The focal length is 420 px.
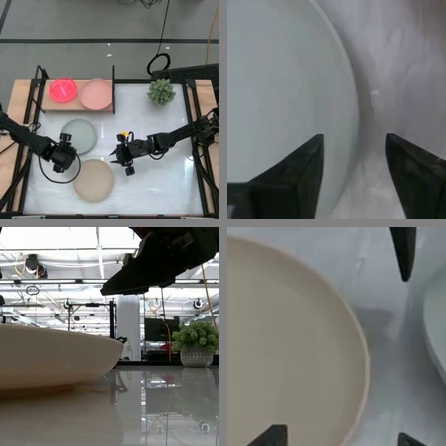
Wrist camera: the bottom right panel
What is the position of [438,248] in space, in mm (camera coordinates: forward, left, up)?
(372, -85, 74)

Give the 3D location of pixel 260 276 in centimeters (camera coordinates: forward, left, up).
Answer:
(27.5, 5.0, 3.9)

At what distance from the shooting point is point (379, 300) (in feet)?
1.022

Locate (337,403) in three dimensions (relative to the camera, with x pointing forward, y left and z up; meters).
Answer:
(0.220, 0.000, -0.035)

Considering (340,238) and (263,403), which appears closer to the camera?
(263,403)

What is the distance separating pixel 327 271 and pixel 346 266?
0.017 m

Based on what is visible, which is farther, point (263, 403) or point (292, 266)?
point (292, 266)

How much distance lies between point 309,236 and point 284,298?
10.1 centimetres

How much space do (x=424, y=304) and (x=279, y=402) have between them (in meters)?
0.115

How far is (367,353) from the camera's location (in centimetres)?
23.2

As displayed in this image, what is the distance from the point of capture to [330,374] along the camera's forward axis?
0.235 m

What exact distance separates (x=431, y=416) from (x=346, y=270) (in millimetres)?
135

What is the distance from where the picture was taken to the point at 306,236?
13.77 inches

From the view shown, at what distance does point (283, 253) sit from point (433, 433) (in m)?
0.144

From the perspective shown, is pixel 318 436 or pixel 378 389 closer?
pixel 318 436

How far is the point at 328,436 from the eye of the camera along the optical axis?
204mm

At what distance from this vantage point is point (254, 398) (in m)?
0.227

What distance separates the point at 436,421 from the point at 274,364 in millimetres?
99

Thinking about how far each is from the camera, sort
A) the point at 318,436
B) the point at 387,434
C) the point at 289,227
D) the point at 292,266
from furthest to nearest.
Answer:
the point at 289,227 > the point at 292,266 > the point at 387,434 > the point at 318,436

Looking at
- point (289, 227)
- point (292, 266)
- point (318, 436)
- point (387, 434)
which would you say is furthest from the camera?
point (289, 227)

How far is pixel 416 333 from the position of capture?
0.964 feet

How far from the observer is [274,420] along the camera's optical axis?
0.218 m

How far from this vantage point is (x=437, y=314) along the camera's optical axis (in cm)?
28.6
